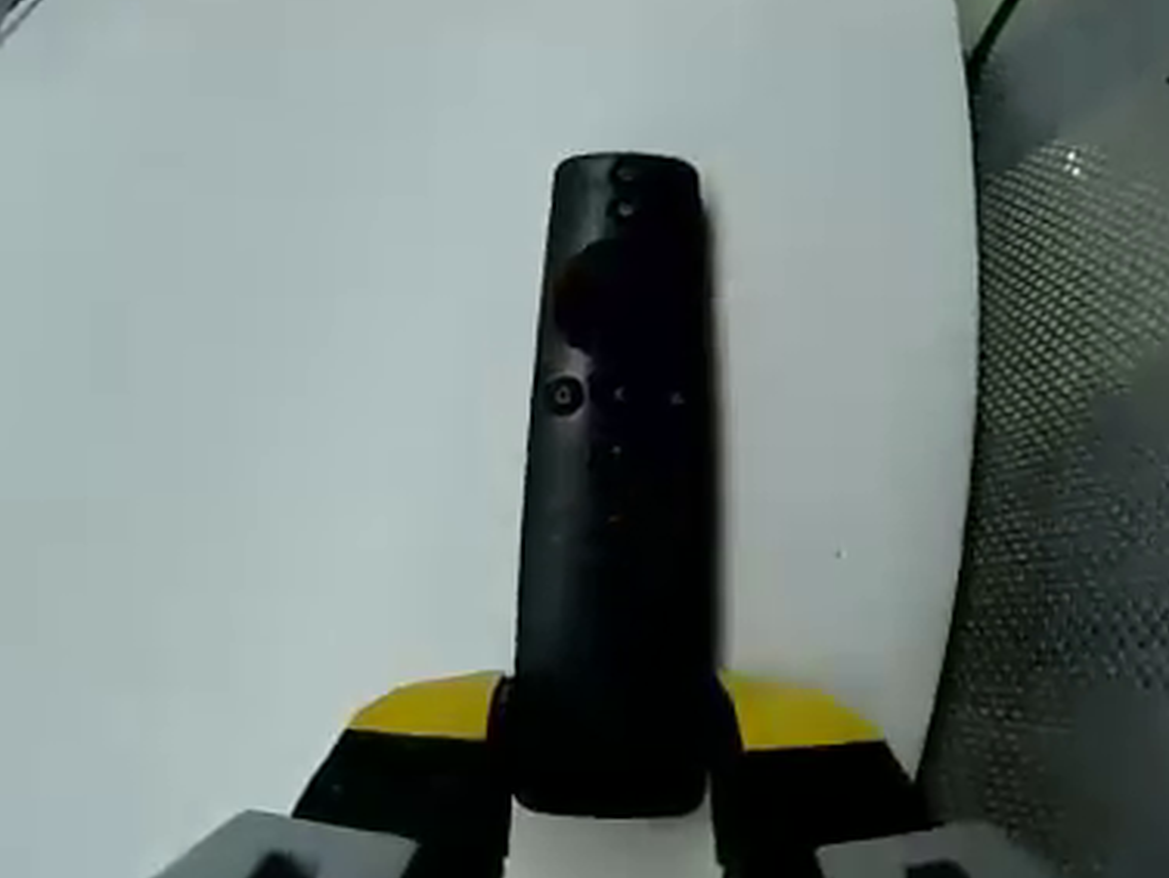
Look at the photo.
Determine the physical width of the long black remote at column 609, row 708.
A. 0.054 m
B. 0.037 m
B.
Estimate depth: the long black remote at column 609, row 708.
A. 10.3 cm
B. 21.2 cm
A.
